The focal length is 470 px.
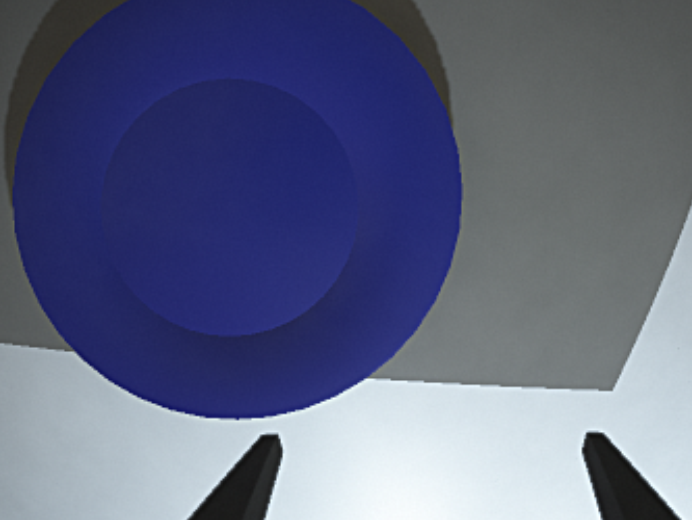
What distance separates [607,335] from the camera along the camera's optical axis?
0.888 feet

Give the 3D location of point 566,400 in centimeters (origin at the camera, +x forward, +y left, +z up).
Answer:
(29.0, -15.4, -9.7)

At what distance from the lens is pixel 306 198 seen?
22.2cm

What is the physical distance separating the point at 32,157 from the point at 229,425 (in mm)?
191

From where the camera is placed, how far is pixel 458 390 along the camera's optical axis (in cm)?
27.7

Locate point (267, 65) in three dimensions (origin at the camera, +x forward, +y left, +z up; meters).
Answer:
(0.196, 0.037, 0.087)

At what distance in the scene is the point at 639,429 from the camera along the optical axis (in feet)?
1.022

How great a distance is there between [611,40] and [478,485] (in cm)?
31.6

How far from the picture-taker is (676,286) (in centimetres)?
26.3

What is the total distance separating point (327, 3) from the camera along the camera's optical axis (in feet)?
0.594

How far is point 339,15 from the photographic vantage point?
0.602ft

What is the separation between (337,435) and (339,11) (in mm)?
239

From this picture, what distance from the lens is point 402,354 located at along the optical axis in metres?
0.262

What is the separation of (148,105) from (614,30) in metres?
0.234
